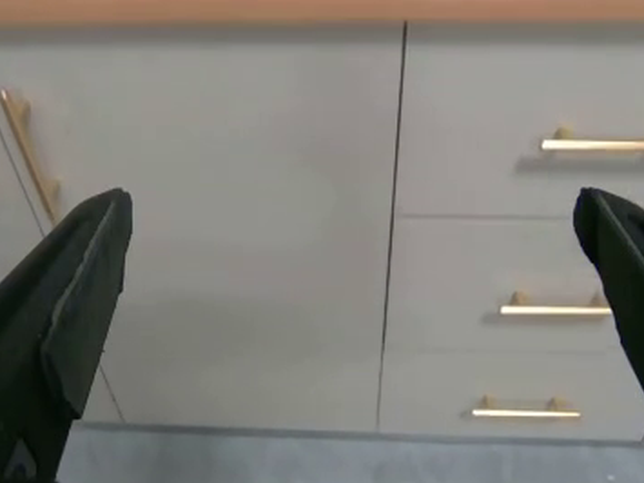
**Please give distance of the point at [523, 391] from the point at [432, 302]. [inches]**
About 9.1 inches

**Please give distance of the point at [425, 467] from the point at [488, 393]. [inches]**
About 7.8 inches

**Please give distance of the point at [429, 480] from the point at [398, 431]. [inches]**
About 4.1 inches

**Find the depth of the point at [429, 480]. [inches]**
About 36.2 inches

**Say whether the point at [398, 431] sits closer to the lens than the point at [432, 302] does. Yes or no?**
No

